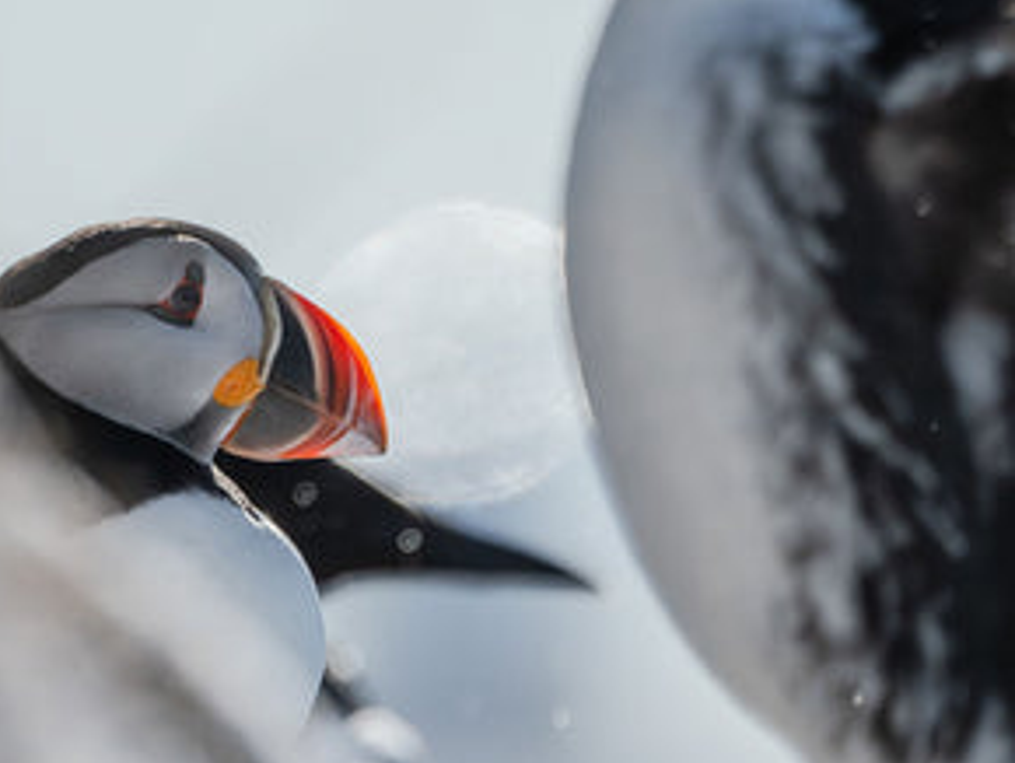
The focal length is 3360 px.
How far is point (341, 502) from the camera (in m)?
0.879
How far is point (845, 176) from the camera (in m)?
0.714
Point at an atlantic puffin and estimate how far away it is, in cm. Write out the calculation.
Pixel: (204, 439)
Endpoints: (29, 257), (547, 579)
Size in pixels = sqrt((547 - 29)^2 + (579 - 257)^2) = 610 px
Physical size ≈ 13.3 cm
Depth = focal length * physical size / size in pixels = 3360 * 13.3 / 610 = 73.3 cm
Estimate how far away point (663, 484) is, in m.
0.731
